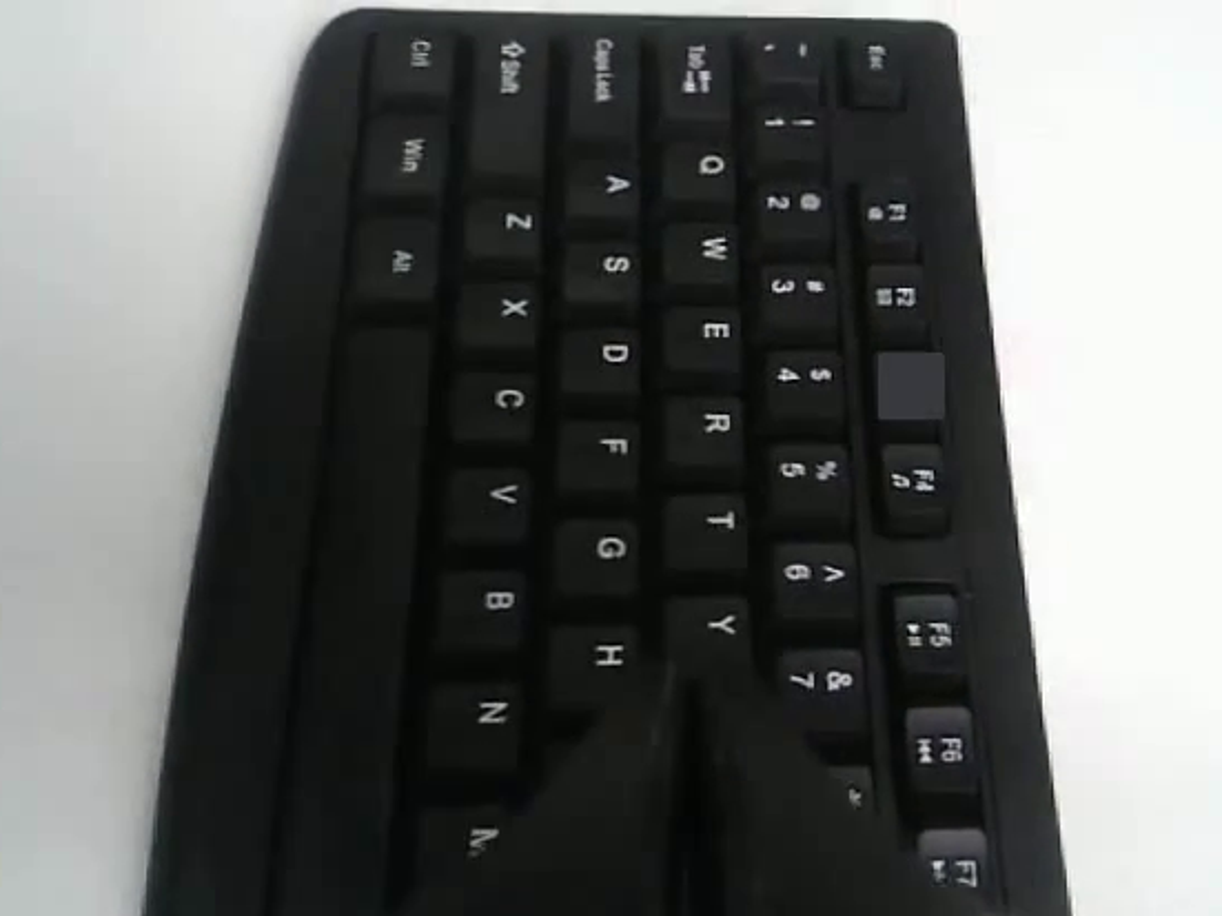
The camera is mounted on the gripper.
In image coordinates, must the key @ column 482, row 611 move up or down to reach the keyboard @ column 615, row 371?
up
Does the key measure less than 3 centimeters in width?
yes
